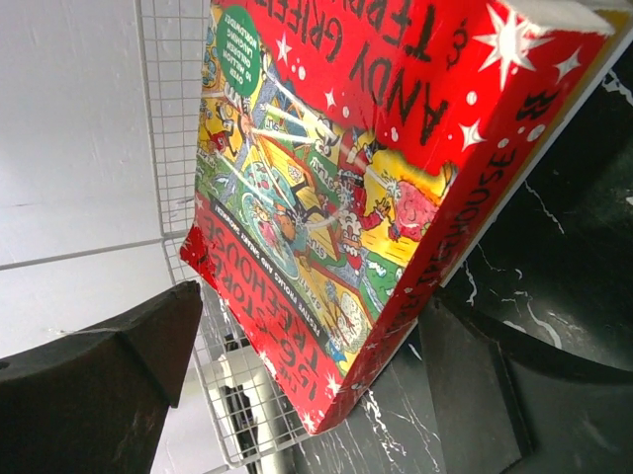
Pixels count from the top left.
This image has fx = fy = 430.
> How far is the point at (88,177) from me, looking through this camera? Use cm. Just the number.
47.8
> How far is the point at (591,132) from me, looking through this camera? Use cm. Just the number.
11.2
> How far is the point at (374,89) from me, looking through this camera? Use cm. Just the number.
10.5
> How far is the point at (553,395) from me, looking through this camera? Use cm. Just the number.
6.1
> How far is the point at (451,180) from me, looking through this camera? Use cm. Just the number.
9.2
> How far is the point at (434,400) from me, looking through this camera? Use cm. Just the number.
12.6
